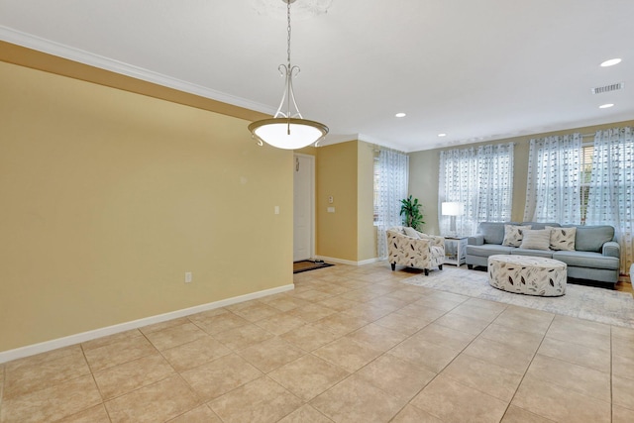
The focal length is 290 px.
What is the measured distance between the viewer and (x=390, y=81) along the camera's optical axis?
11.3ft

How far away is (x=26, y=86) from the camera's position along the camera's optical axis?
2.48 meters

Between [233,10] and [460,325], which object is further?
[460,325]

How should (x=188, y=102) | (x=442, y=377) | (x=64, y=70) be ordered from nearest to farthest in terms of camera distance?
1. (x=442, y=377)
2. (x=64, y=70)
3. (x=188, y=102)

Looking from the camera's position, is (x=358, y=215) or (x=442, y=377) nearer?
(x=442, y=377)

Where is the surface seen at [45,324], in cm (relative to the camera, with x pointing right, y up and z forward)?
(-239, -99, 255)

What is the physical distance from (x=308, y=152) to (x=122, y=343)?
500cm

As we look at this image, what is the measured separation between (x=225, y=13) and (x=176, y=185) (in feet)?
6.09

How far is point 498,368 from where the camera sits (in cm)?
224

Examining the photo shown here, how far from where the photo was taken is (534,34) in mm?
2502

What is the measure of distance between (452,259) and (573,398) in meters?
4.94

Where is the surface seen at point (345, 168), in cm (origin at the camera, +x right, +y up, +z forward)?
(61, 92, 624)

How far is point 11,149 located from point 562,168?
765 centimetres

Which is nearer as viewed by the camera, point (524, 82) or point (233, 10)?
point (233, 10)

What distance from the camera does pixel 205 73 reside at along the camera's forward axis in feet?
10.4

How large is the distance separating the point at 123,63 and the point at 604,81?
5.41 m

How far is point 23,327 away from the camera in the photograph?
96.8 inches

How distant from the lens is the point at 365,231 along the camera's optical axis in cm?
624

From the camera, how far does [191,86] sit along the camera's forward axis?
11.2ft

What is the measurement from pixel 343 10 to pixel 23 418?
11.2 feet

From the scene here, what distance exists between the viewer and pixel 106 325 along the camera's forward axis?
9.33ft

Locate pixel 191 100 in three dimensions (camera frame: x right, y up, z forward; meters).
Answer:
(-1.49, 1.32, 3.44)

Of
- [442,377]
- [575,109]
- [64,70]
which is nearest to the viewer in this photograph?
[442,377]
